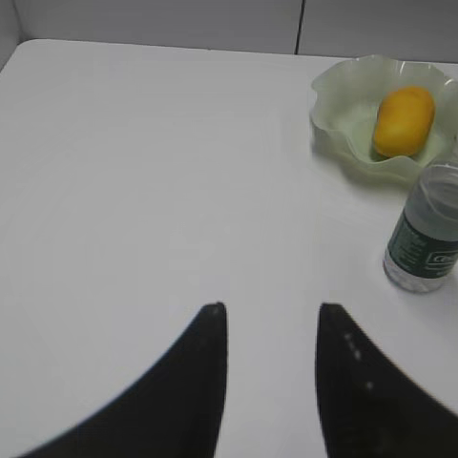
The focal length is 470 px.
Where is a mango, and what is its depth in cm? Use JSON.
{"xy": [405, 114], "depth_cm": 52.9}
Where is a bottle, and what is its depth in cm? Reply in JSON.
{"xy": [447, 205], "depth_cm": 34.9}
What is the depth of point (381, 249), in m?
0.458
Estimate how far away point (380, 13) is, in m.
0.669
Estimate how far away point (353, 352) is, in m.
0.092
